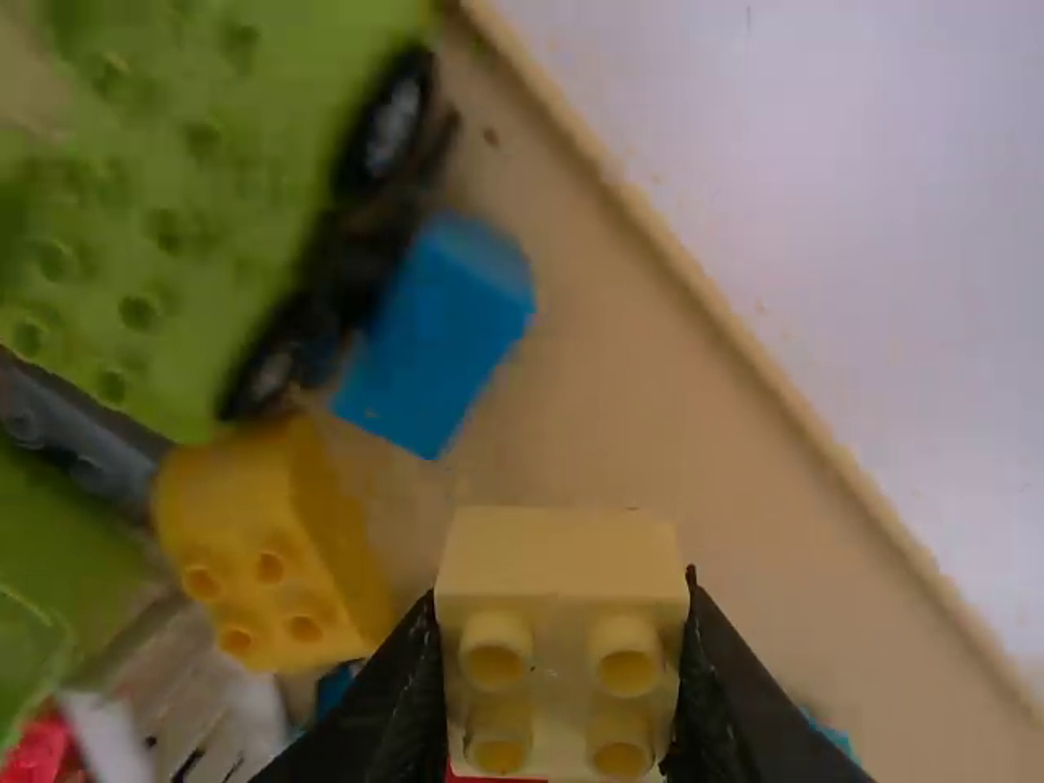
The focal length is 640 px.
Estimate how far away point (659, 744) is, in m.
0.085
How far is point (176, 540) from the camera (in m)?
0.132
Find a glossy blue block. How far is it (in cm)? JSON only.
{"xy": [459, 305], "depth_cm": 9.4}
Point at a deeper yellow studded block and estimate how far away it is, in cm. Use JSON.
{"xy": [258, 522], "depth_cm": 12.9}
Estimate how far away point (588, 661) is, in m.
0.082
